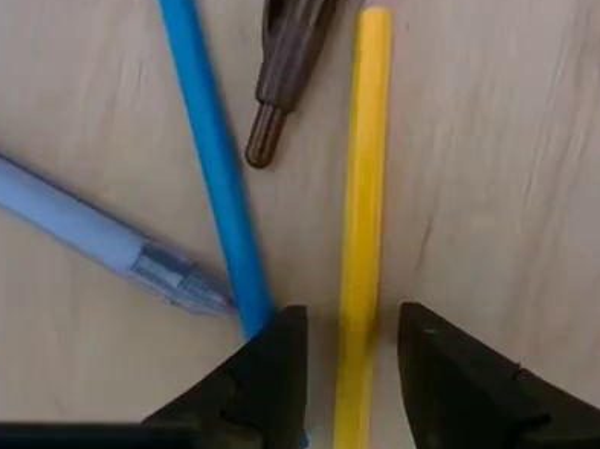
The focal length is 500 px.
Q1. Counting the yellow pencil at <364, 164> and the blue pencil at <205, 133>, how many lie further left in the image than the blue pencil at <205, 133>: one or none?
A1. none

Q2. Swinging the camera right or left would put the blue pencil at <205, 133> farther from the centre of view. Which is it?
A2. right

